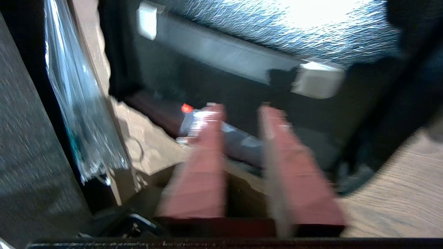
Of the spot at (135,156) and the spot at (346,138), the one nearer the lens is the spot at (346,138).
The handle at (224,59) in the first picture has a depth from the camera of 205 millimeters.
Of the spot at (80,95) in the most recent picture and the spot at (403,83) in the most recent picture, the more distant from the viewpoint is the spot at (80,95) in the most recent picture.
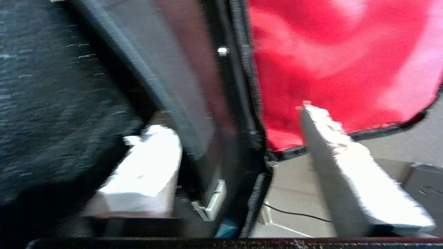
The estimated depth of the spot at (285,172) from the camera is 503 millimeters.
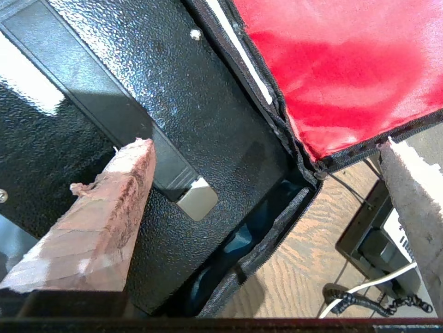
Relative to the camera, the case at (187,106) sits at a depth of 210 millimeters.
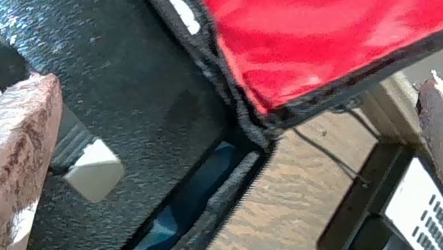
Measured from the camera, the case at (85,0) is 228 millimeters away.
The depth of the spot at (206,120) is 283 millimeters.
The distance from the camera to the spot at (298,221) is 530 millimeters.
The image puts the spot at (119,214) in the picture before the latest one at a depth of 85 millimeters.
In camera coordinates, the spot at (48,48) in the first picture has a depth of 520 millimeters.
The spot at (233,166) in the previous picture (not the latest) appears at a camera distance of 237 millimeters.
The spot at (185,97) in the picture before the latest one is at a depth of 208 millimeters.
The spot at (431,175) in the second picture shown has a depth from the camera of 309 millimeters.
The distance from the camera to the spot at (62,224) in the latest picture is 237 millimeters.
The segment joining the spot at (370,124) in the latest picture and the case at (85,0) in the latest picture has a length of 419 millimeters.
